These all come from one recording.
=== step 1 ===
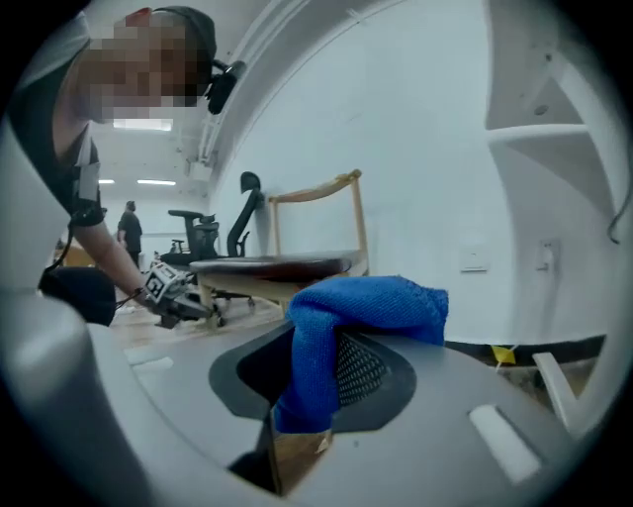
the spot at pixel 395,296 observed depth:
7.8 cm
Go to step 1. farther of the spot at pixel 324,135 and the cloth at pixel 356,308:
the spot at pixel 324,135
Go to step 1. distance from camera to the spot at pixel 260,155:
137.6 cm
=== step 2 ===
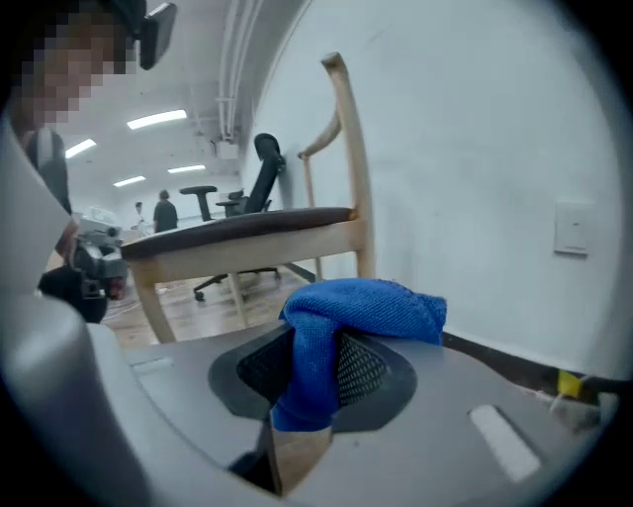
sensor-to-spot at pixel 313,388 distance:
8.0 cm
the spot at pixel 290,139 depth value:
94.3 cm
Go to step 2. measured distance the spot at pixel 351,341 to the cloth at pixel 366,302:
2.4 cm
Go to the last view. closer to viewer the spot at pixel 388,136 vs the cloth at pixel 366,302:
the cloth at pixel 366,302
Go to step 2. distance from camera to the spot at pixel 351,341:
7.7 cm
